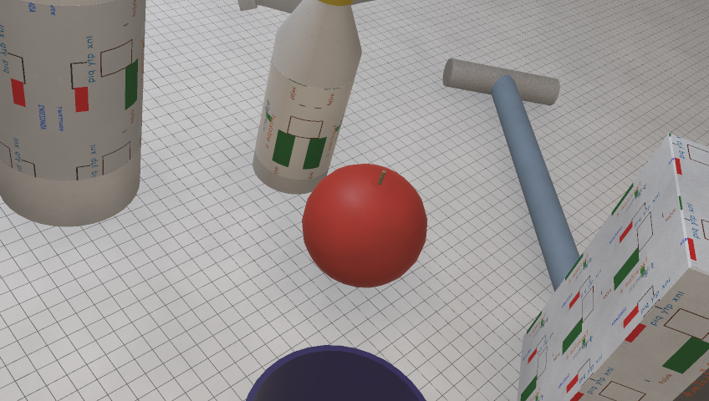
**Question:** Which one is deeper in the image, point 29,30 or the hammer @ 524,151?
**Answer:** hammer @ 524,151

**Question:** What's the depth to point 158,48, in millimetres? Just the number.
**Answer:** 581

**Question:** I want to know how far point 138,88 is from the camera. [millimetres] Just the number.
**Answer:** 394

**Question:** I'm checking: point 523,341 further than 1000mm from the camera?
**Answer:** No

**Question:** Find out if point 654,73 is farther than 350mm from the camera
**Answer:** Yes

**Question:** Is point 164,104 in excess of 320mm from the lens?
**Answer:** Yes

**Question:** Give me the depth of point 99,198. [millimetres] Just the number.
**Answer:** 417

